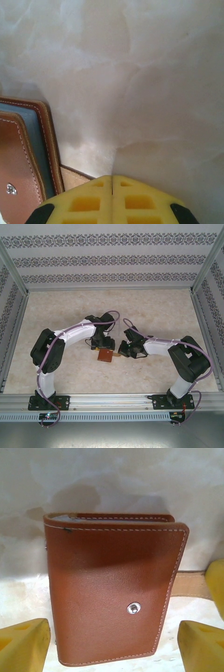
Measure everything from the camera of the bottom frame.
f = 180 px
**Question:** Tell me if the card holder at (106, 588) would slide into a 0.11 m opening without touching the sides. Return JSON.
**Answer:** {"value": true}

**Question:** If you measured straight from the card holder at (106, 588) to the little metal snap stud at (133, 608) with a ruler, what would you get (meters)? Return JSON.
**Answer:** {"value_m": 0.02}

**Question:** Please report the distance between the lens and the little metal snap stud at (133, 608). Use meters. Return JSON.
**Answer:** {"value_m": 0.11}

